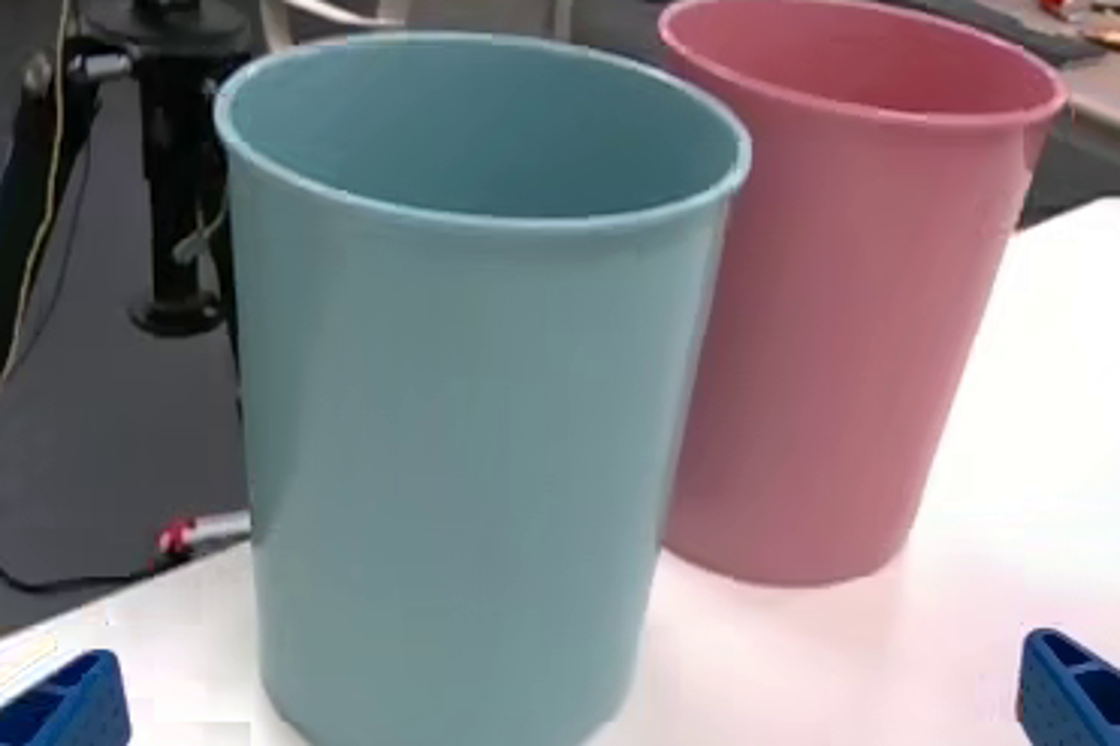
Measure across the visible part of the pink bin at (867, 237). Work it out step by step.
Physical span ≈ 26.1 cm
Opposite edges: (861, 4), (861, 575)
Span in pixels = 575 - 4 = 571 px
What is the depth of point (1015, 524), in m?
0.59
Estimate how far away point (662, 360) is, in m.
0.35
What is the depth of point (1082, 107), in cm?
156.0
